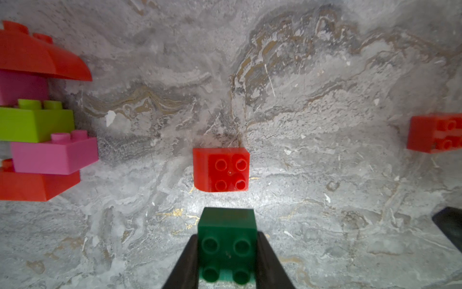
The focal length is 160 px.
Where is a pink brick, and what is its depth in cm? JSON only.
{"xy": [61, 155], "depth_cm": 10.6}
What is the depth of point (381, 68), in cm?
14.6
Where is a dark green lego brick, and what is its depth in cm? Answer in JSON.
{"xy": [227, 227], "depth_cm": 8.2}
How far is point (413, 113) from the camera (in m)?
0.159
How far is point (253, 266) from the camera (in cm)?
8.3
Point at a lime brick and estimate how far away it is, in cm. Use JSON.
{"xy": [37, 118], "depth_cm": 10.1}
